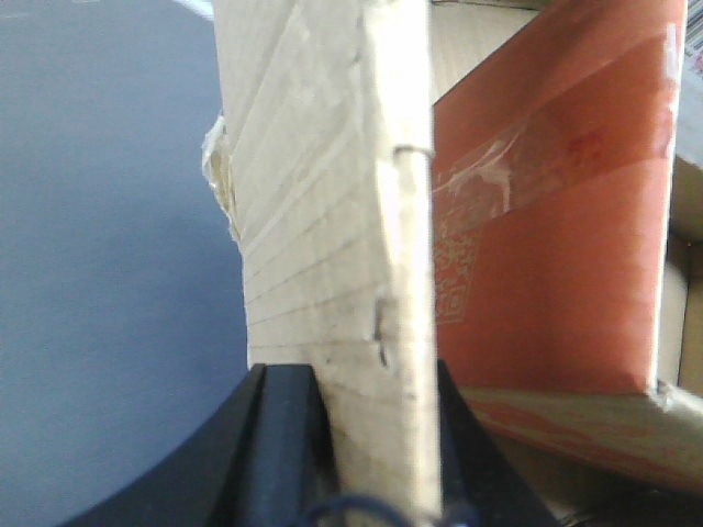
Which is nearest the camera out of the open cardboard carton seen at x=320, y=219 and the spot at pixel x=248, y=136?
The open cardboard carton seen at x=320, y=219.

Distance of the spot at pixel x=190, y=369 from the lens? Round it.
45cm.

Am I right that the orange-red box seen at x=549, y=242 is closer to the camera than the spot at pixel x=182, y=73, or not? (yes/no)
Yes.

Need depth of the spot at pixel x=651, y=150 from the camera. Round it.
16cm.

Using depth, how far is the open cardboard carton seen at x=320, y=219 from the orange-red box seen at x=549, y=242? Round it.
11cm.

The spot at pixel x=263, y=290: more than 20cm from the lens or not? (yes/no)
No.

